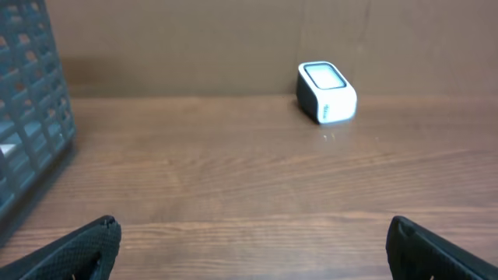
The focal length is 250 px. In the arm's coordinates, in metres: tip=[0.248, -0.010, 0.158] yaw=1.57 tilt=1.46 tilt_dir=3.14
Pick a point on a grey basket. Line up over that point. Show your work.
Grey basket: pixel (36, 121)
Where the gripper would land: below the image
Gap right in the image ≈ -0.253 m
Gap up in the image ≈ 0.202 m
Image right, in the arm's axes = (cos(yaw), sin(yaw)) = (cos(1.57), sin(1.57)) = (0.001, 1.000)
Image up, in the arm's axes = (-sin(yaw), cos(yaw)) = (-1.000, 0.001)
Move = gap right × image right + gap up × image up = -0.253 × (0.001, 1.000) + 0.202 × (-1.000, 0.001) = (-0.202, -0.253) m
Target = tip + move = (0.248, -0.010) + (-0.202, -0.253) = (0.046, -0.263) m
Distance to move = √((-0.202)² + (-0.253)²) = 0.324 m
Lined up before the move (within 0.02 m)? 0.324 ≥ 0.02, so no
